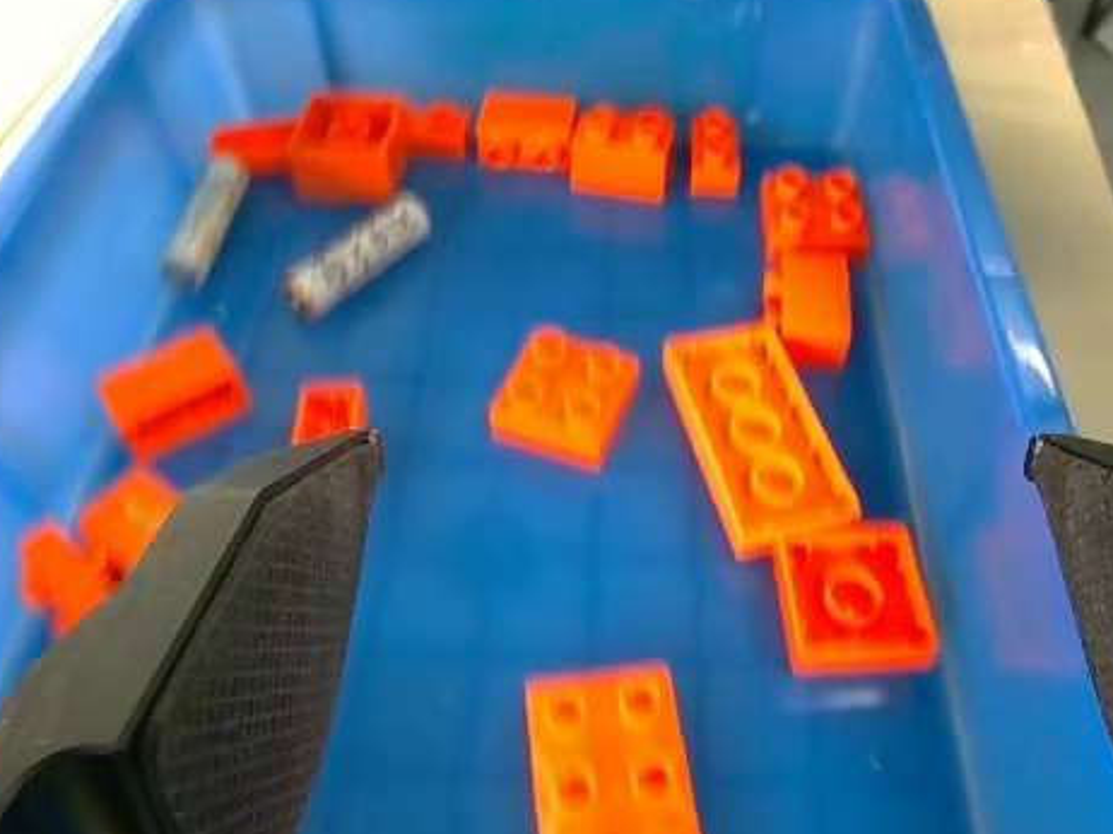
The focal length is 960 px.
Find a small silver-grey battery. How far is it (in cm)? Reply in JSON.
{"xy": [326, 278], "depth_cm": 26.7}
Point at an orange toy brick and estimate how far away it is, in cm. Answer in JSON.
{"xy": [776, 478], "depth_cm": 22.4}
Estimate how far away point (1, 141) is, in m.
0.327
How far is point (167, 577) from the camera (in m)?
0.067
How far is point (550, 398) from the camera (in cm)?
24.4
